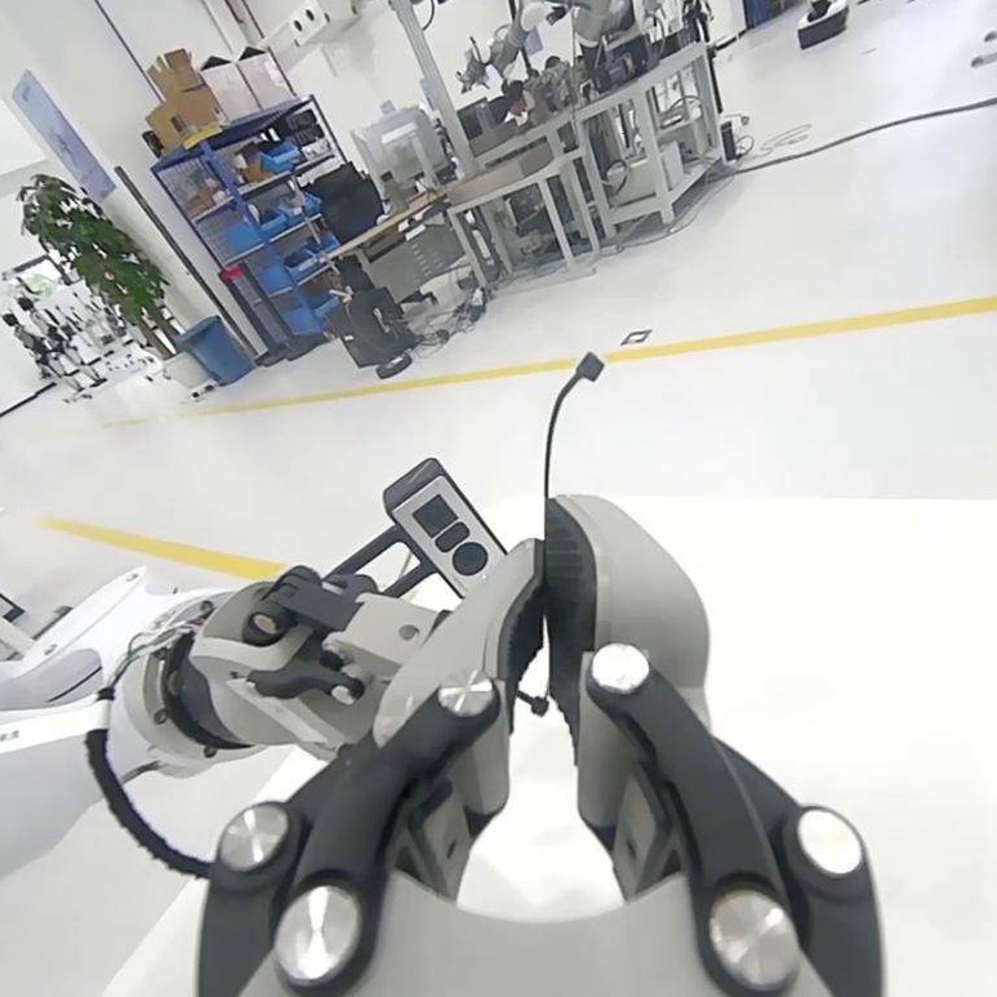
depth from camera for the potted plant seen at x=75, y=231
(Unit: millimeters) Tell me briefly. From the lens, the potted plant seen at x=75, y=231 is about 4369 mm away.
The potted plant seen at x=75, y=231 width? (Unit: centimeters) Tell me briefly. The physical width of the potted plant seen at x=75, y=231 comes out to 53.0 cm.
